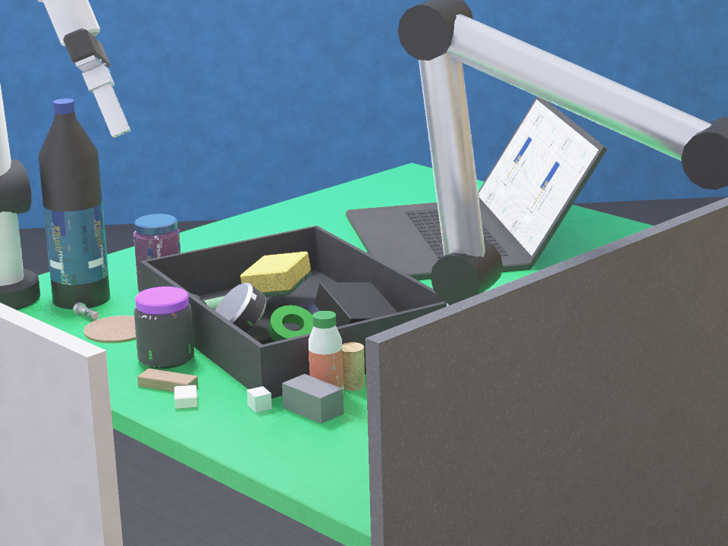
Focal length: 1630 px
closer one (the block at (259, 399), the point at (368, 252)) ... block at (259, 399)
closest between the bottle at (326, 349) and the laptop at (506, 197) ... bottle
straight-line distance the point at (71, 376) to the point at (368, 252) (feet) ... 4
